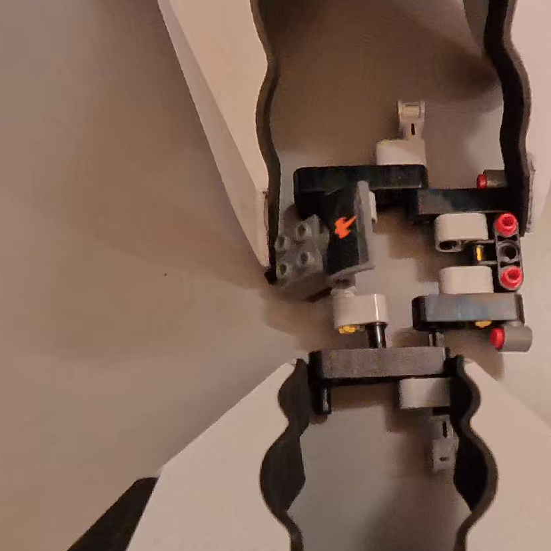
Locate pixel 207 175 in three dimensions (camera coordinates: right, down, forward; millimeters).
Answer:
(-18, -28, 190)

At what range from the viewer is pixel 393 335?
158mm

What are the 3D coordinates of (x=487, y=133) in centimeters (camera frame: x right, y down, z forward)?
(7.1, -4.4, 18.3)

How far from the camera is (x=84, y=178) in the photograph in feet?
0.641

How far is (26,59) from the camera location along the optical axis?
0.217 metres

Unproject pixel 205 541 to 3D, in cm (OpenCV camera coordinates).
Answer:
(-1.0, 3.9, 7.5)

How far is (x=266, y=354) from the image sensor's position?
0.161 meters

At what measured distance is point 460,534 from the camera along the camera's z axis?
0.231ft

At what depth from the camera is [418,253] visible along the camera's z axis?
168 mm

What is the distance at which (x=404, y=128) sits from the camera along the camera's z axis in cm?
17.4

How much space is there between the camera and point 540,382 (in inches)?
5.68

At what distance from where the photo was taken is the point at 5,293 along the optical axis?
182mm
